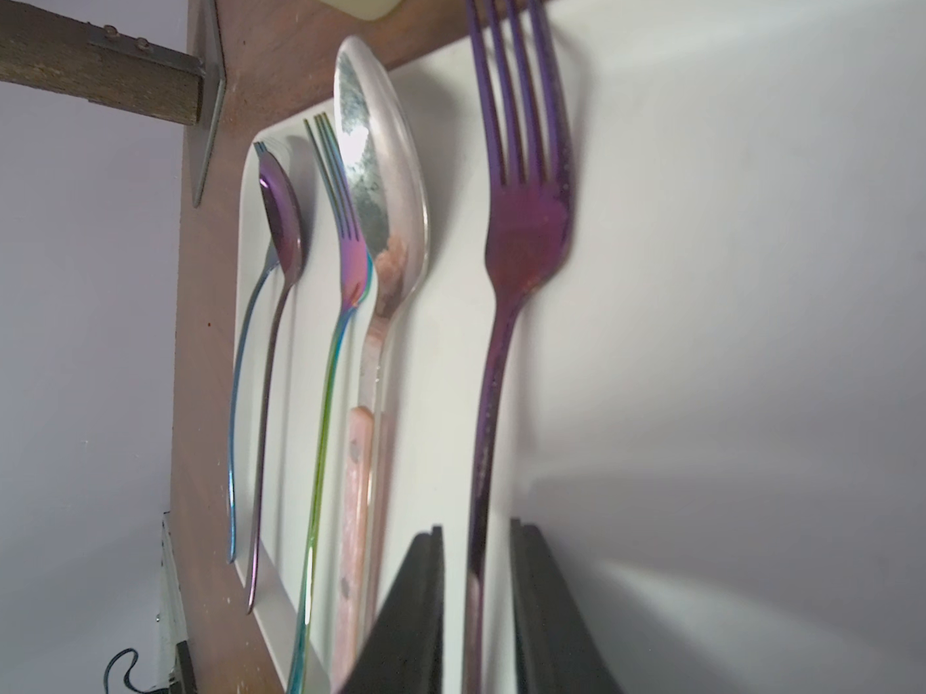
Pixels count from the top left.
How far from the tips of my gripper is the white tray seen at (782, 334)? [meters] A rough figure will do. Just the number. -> 0.07
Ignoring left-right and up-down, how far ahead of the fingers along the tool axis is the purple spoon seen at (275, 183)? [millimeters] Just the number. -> 132
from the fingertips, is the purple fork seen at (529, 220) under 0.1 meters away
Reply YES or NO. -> YES
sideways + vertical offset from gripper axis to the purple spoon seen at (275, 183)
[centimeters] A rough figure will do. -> left 9 and up 5
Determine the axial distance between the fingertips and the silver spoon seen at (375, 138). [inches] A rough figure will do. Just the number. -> 2
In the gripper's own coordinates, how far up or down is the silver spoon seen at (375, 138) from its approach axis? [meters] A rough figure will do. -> up 0.07
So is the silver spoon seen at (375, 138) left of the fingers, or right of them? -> left
